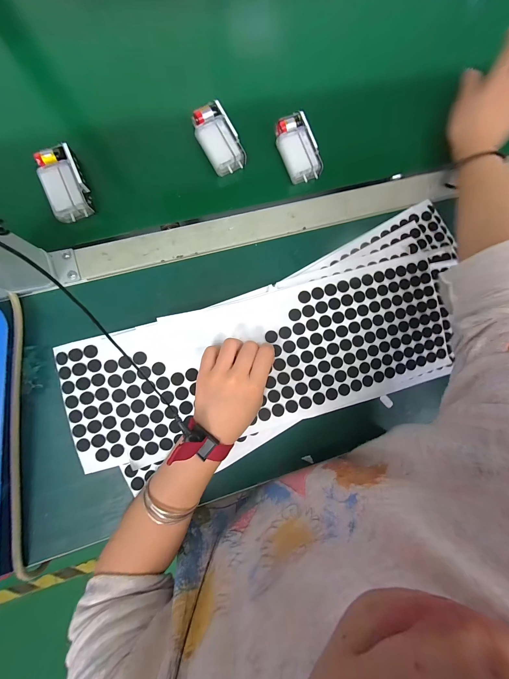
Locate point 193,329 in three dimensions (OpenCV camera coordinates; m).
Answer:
(-0.070, -0.011, 0.286)

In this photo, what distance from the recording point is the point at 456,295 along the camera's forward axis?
0.813 feet

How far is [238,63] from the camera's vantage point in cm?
59.7

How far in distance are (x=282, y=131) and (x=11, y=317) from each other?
389 millimetres

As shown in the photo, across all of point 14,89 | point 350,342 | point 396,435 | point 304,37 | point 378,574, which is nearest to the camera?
point 378,574

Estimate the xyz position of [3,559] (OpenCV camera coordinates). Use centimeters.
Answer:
(-26.8, 23.4, 26.6)

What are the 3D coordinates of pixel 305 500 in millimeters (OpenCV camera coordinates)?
(52, 162, 253)

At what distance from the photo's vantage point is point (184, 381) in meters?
0.283

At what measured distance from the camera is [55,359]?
0.943 ft

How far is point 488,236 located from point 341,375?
21.5 centimetres

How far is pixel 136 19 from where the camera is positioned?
1.672 ft

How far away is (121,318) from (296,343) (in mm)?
211

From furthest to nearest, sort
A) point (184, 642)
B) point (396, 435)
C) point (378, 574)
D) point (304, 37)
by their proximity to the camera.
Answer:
point (304, 37) > point (396, 435) > point (184, 642) > point (378, 574)

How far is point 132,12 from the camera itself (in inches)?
19.65

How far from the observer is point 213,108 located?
0.305 metres

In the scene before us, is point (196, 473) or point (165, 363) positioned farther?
point (165, 363)

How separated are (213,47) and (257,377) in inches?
31.09

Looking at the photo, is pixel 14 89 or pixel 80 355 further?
pixel 14 89

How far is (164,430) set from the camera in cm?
28.3

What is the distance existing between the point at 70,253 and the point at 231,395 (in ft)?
0.837

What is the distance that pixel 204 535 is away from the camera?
28.9 cm

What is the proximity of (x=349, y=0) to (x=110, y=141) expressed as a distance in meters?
0.573
